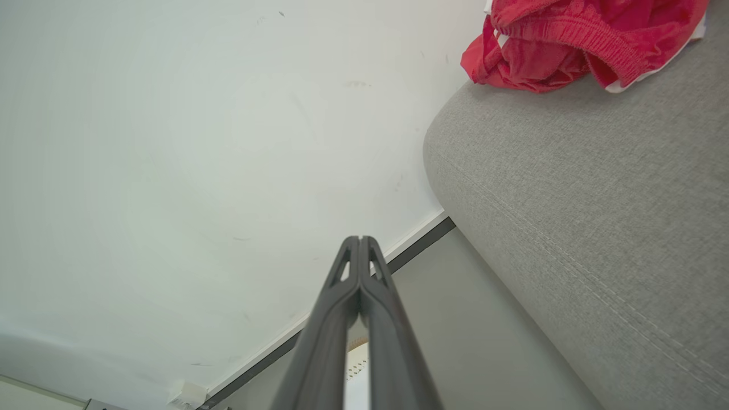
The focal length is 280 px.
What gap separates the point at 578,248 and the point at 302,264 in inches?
24.34

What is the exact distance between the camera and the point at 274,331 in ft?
2.73

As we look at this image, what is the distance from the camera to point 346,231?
0.68 metres

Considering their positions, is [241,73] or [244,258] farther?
[244,258]

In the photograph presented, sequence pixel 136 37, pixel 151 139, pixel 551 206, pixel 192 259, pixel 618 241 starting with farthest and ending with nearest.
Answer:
pixel 192 259
pixel 151 139
pixel 136 37
pixel 551 206
pixel 618 241

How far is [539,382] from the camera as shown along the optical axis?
408mm

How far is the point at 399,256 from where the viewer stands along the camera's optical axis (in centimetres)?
74.5

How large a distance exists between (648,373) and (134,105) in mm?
722

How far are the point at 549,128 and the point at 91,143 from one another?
72.4cm

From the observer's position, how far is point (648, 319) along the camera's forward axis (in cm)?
14.3

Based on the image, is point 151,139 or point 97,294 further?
point 97,294

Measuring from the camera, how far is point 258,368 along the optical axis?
0.90 meters

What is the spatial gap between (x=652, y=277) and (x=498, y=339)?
394mm

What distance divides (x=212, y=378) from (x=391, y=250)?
0.75 m

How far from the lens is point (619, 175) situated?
174 millimetres

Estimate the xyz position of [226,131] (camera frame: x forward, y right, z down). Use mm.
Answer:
(525, -261, -183)

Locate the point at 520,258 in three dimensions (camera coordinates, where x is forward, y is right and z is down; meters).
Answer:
(0.239, 0.137, 0.027)

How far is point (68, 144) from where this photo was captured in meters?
0.49

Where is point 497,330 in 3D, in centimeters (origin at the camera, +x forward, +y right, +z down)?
(49.9, 24.4, 18.8)

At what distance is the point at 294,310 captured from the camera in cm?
79.8

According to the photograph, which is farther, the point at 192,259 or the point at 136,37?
the point at 192,259

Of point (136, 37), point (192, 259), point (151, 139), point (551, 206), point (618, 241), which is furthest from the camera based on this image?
point (192, 259)

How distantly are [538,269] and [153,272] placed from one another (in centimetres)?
79.2
